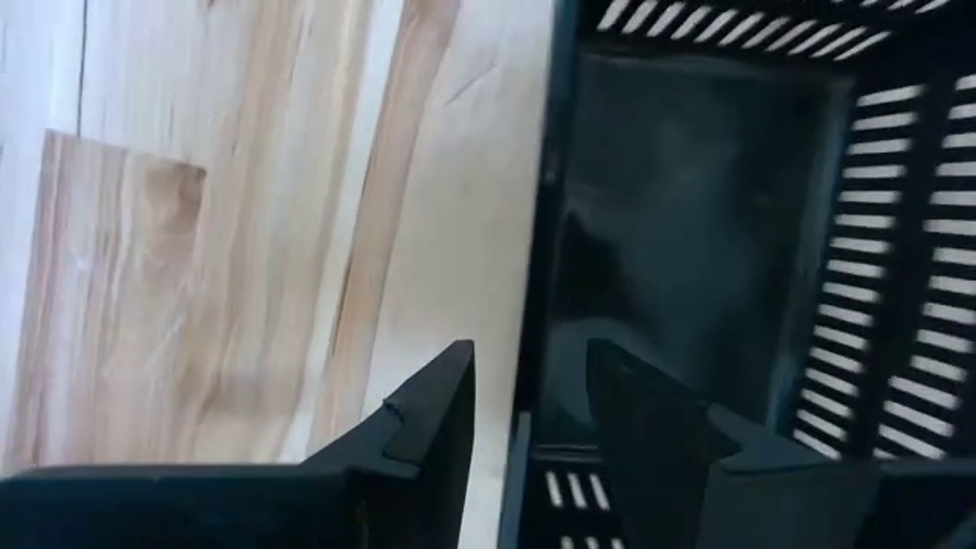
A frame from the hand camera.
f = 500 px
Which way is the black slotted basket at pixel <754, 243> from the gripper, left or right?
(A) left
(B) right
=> B
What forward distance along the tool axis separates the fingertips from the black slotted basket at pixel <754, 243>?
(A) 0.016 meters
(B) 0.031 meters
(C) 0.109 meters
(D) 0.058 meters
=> D
